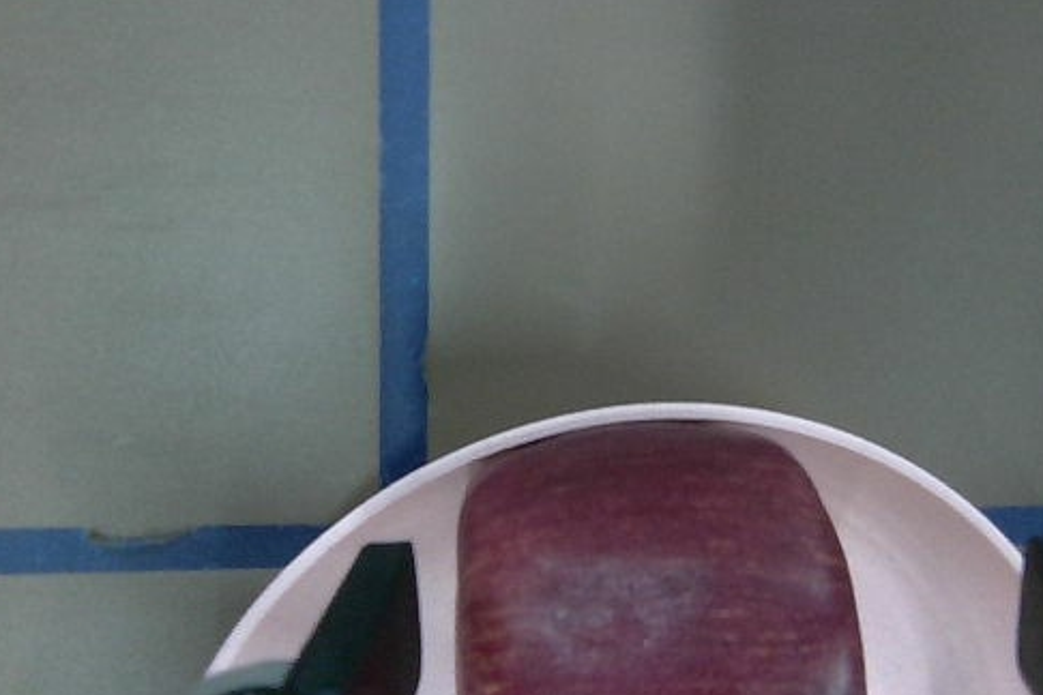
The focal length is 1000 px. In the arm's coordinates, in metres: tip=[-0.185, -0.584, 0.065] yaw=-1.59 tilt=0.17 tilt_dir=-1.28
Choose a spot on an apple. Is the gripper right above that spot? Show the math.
Apple: pixel (662, 663)
Spot straight below the gripper: (716, 570)
Offset right in the image ≈ -0.011 m
Offset up in the image ≈ -0.008 m
Image right, in the arm's axes = (cos(yaw), sin(yaw)) = (cos(-1.59), sin(-1.59)) = (-0.019, -1.000)
Image up, in the arm's axes = (-sin(yaw), cos(yaw)) = (1.000, -0.019)
Move = offset right × image right + offset up × image up = -0.011 × (-0.019, -1.000) + (-0.008) × (1.000, -0.019) = (-0.008, 0.011) m
Goal = tip + move = (-0.185, -0.584) + (-0.008, 0.011) = (-0.193, -0.573) m
Length of the move = √((-0.008)² + 0.011²) = 0.014 m
Lined up (within 0.02 m)? 0.014 < 0.02, so yes
